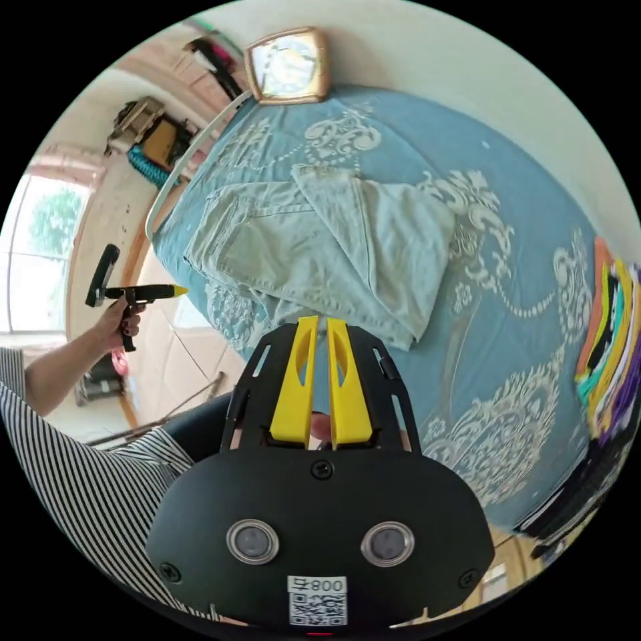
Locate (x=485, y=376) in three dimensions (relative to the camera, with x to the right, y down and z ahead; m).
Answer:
(0.298, 0.092, 0.257)

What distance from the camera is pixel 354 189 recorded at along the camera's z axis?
321 millimetres

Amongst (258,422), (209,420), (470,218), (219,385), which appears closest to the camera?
(258,422)

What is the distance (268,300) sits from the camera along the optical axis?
1.212 feet

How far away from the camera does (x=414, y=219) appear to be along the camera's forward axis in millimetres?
287

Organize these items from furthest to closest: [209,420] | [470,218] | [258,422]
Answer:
[209,420] → [470,218] → [258,422]

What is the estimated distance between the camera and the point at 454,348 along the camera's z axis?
27.8cm

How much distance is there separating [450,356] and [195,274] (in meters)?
0.647

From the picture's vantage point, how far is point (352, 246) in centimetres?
32.8

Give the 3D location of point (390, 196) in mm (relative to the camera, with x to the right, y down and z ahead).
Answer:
(133, -255, 301)

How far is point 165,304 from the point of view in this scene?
52.33 inches

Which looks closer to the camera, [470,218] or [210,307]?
[470,218]

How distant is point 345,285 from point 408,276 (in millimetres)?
114

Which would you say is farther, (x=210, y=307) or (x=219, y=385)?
(x=219, y=385)

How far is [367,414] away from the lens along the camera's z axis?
6.5cm

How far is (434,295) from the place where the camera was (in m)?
0.282

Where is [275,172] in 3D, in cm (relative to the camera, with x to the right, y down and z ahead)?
(-12.4, -40.1, 38.1)

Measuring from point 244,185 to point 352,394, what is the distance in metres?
0.554

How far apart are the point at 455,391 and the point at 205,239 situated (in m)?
0.680

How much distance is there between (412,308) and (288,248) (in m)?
0.267

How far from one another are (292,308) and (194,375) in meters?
1.274

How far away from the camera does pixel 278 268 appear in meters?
0.362
